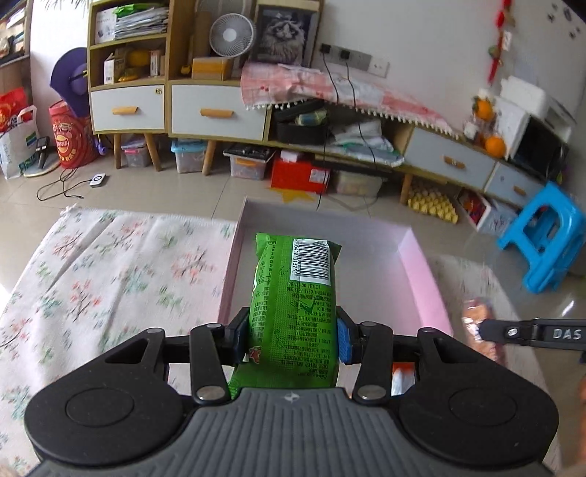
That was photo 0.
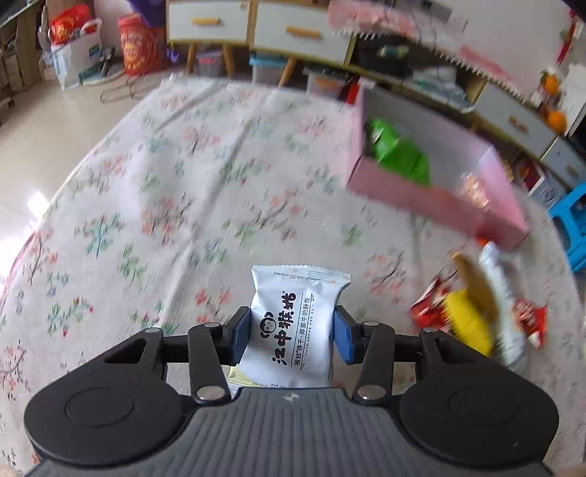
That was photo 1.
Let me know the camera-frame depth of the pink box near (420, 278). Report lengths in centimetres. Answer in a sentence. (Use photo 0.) I'd say 33.1 cm.
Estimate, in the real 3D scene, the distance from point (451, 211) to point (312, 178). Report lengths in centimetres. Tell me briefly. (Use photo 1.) 15.2 cm or so.
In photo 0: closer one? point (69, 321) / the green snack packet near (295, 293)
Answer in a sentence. It looks like the green snack packet near (295, 293) is nearer.
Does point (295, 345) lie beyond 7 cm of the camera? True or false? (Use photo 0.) true
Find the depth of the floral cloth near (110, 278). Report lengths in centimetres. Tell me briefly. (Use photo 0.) Somewhere near 30.9 cm.
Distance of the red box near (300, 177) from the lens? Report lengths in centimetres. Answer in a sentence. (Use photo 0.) Its depth is about 103.4 cm.
